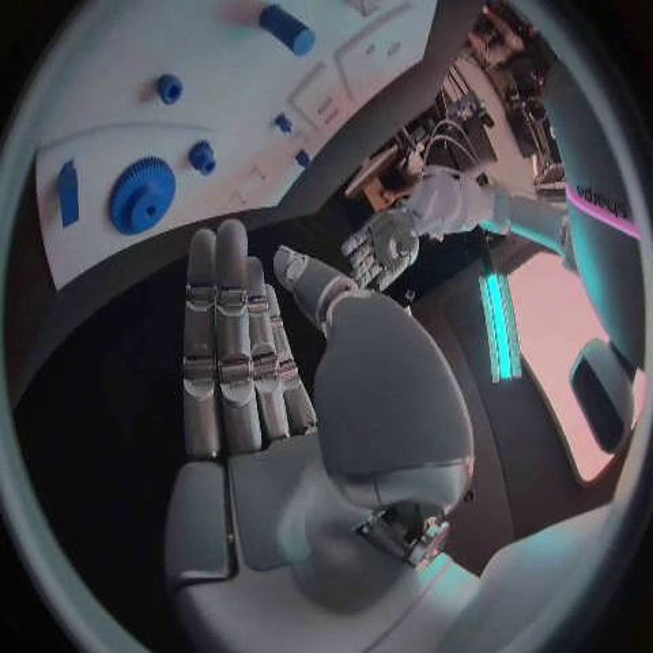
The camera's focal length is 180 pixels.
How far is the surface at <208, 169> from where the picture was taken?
12.4 cm from the camera.

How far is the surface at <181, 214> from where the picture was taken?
16.1 cm from the camera.

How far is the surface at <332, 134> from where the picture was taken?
26.6 cm from the camera.

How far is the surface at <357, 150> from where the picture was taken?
41.6 cm from the camera.

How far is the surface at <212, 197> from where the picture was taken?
19.0 cm from the camera.

